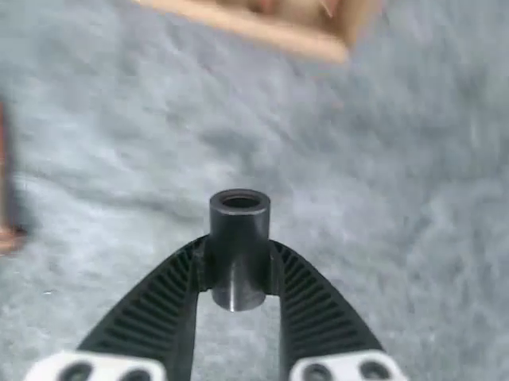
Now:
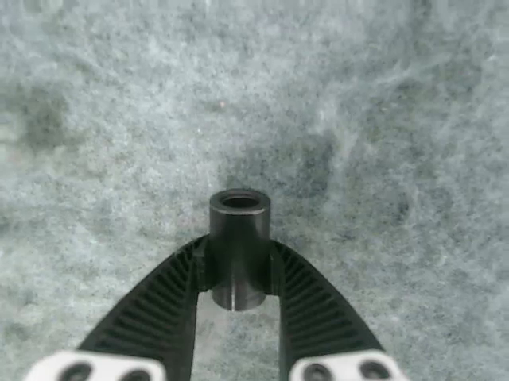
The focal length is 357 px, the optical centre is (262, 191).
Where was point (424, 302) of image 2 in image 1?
[456, 335]
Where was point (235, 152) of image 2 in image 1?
[357, 206]
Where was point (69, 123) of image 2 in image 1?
[250, 161]
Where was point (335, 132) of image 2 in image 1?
[430, 208]
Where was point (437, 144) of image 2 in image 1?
[497, 232]
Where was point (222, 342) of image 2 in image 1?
hidden
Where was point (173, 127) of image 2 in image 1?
[320, 179]
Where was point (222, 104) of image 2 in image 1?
[358, 172]
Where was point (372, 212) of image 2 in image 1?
[440, 267]
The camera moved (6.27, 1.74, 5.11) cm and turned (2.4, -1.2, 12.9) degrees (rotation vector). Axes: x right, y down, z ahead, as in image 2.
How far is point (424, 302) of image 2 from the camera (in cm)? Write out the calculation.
In image 1: (456, 335)
Lens distortion: small
Corrected for the turn = (456, 335) rotated by (-2.4, 1.2, -12.9) degrees = (499, 305)
Disparity in x = 499 - 424 = 75 px
Pixels from centre = 499 - 262 = 237 px
Depth = (focal length · move right - pixels from centre · move ahead) / disparity = (357 · 6.27 - 237 · 5.11) / 75 = (2238.39 - 1211.07) / 75 = 1027.32 / 75 = 13.7 cm
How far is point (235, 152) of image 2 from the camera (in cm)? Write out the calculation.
In image 1: (357, 206)
Lens distortion: small
Corrected for the turn = (357, 206) rotated by (-2.4, 1.2, -12.9) degrees = (368, 198)
Disparity in x = 368 - 235 = 133 px
Pixels from centre = 368 - 262 = 106 px
Depth = (focal length · move right - pixels from centre · move ahead) / disparity = (357 · 6.27 - 106 · 5.11) / 133 = (2238.39 - 541.66) / 133 = 1696.73 / 133 = 12.8 cm
